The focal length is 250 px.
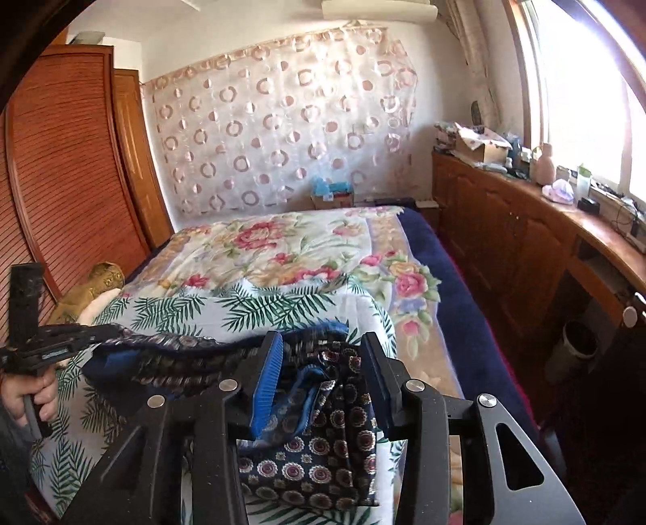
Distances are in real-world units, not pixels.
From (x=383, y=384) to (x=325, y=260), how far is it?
0.846 m

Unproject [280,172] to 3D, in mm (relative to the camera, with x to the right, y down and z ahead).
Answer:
(-338, -804, 1843)

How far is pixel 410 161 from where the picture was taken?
1748 millimetres

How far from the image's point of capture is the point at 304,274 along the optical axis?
85.5cm

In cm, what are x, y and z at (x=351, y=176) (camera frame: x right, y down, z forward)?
(21.7, -76.8, 184.6)

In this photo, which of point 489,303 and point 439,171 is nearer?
point 489,303

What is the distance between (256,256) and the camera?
1.014m

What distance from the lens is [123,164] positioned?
90.6 cm

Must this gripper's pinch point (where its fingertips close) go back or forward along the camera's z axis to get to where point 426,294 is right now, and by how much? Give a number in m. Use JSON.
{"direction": "forward", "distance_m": 0.556}

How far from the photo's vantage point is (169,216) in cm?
202.7

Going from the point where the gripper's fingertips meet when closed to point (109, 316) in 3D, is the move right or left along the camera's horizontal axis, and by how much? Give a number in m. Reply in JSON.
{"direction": "left", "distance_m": 0.392}

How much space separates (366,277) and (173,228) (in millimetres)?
2103

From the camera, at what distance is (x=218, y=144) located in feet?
5.543

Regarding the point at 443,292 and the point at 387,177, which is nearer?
the point at 443,292

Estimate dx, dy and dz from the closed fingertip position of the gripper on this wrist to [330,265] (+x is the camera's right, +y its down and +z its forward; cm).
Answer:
(2.5, -7.2, 76.1)

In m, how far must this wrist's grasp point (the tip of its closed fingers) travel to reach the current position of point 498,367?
0.506

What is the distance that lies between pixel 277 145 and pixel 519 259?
5.767ft

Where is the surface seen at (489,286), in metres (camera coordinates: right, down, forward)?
(0.948, 0.065, 1.212)

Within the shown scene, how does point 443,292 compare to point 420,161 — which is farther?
point 420,161

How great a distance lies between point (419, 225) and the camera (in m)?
1.102

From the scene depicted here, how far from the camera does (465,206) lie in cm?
137.5

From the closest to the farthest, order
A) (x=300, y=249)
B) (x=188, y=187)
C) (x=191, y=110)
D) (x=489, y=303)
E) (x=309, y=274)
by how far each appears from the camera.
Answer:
(x=309, y=274) < (x=300, y=249) < (x=489, y=303) < (x=191, y=110) < (x=188, y=187)

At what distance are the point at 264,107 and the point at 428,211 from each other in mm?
1482

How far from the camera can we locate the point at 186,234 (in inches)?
51.17

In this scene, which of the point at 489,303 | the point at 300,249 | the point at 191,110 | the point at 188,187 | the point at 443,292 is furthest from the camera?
the point at 188,187

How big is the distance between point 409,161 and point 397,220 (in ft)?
2.980

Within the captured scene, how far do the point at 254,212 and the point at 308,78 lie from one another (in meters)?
1.181
